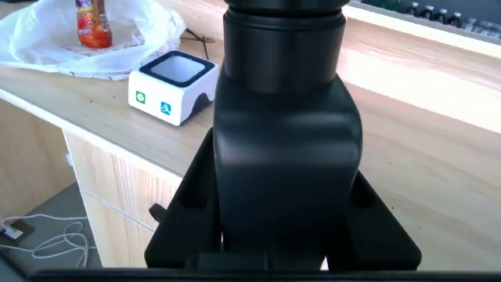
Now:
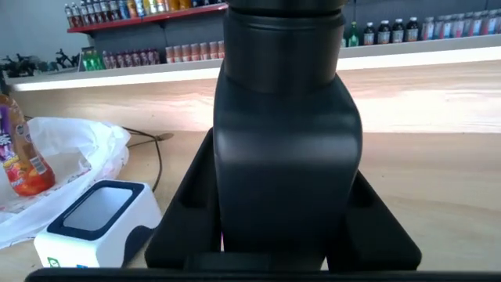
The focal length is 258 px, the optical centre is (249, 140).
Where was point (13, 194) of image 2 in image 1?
[76, 41]
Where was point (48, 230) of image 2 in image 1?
[141, 70]
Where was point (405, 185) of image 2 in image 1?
[401, 136]
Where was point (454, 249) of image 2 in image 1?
[420, 178]
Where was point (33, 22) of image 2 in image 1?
out of view
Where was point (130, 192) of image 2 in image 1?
[202, 66]
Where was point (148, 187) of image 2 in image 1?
[217, 67]
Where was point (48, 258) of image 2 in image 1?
[137, 92]
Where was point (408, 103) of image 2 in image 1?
[427, 79]
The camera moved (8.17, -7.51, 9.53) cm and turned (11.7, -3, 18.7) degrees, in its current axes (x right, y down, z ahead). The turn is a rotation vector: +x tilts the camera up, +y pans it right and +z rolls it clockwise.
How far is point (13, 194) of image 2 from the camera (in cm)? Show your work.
In image 1: (76, 41)
Lens distortion: small
Without the rotation = (76, 41) rotated by (-11.7, 3, -18.7) degrees = (87, 153)
Disparity in x = 87 - 13 = 74 px
Pixels from centre = 87 - 249 = -162 px
Depth = (focal length × move right - pixels from centre × move ahead) / disparity = (258 × 8.17 - (-162) × 9.53) / 74 = (2107.86 - (-1543.86)) / 74 = 3651.72 / 74 = 49.3 cm
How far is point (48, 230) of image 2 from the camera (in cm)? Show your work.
In image 1: (141, 70)
Lens distortion: small
Without the rotation = (141, 70) rotated by (-11.7, 3, -18.7) degrees = (151, 158)
Disparity in x = 151 - 48 = 103 px
Pixels from centre = 151 - 249 = -98 px
Depth = (focal length × move right - pixels from centre × move ahead) / disparity = (258 × 8.17 - (-98) × 9.53) / 103 = (2107.86 - (-933.94)) / 103 = 3041.8 / 103 = 29.5 cm
